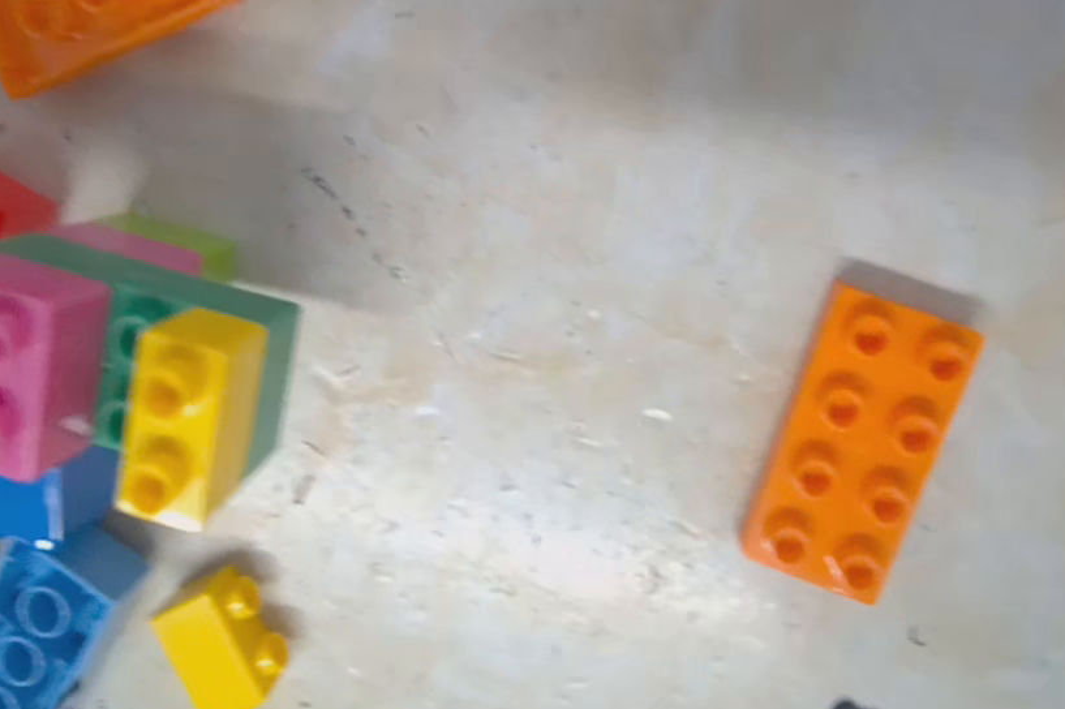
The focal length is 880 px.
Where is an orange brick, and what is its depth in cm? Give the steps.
Location: (890, 362)
Opposite edges: (809, 581), (910, 309)
Apparent size = sqrt((910 - 809)**2 + (581 - 309)**2) = 290 px
Real size ~ 6.2 cm
Depth = focal length * real size / apparent size = 880 * 6.2 / 290 = 18.8 cm
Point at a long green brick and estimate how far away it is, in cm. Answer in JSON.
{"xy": [134, 275], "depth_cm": 17.3}
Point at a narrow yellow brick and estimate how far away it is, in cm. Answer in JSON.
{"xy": [196, 368], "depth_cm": 14.7}
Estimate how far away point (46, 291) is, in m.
0.153
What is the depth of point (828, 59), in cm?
19.5
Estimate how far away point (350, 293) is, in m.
0.221
